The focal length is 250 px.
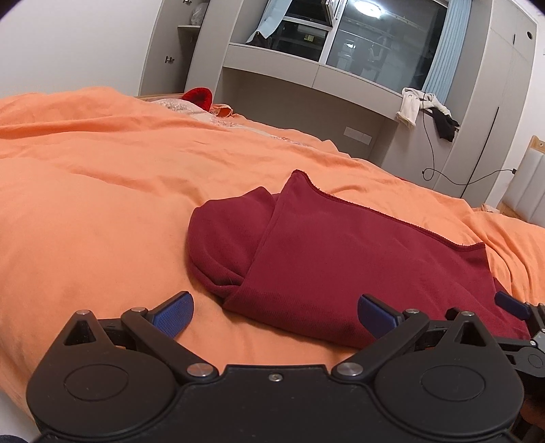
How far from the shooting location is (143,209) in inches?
8.21

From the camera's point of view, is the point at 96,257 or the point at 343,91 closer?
the point at 96,257

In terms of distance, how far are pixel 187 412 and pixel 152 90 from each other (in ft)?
7.43

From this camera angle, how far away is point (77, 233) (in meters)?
0.15

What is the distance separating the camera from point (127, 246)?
15.9 centimetres

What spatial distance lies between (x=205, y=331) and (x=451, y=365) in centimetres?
12.9

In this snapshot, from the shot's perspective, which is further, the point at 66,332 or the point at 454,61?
the point at 454,61

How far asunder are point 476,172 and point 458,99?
624mm

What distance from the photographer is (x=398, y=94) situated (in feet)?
4.77

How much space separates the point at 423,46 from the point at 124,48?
276.9cm

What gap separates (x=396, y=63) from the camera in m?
1.99

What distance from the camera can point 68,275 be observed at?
0.12 meters

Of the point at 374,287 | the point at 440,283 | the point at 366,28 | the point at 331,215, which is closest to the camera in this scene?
the point at 374,287

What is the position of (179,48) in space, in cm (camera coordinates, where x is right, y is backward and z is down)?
(-83.5, -164.4, -161.3)

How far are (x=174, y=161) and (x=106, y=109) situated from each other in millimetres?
294

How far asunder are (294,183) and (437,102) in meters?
1.94

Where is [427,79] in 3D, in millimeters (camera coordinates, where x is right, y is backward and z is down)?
(1323, -1643, -1379)

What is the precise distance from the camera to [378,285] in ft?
0.71

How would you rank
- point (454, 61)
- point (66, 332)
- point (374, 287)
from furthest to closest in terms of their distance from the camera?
point (454, 61), point (374, 287), point (66, 332)

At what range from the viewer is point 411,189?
2.104 ft

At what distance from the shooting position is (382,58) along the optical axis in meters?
1.99

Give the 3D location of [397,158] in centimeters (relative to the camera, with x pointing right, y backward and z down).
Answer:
(88.4, -167.0, -57.1)
